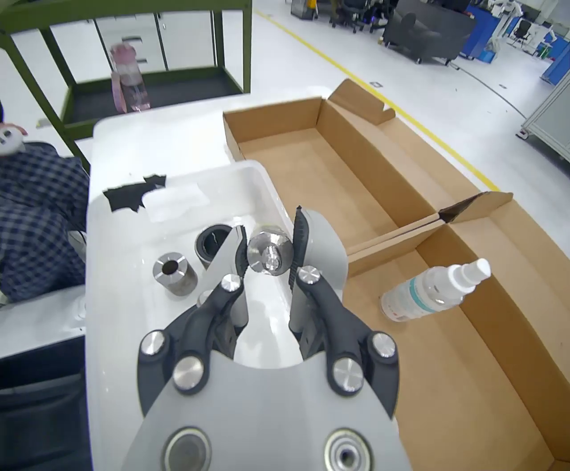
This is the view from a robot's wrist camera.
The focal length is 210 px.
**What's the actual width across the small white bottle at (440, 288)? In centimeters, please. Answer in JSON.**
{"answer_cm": 4.0}

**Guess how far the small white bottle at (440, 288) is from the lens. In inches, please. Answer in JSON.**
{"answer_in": 7.2}

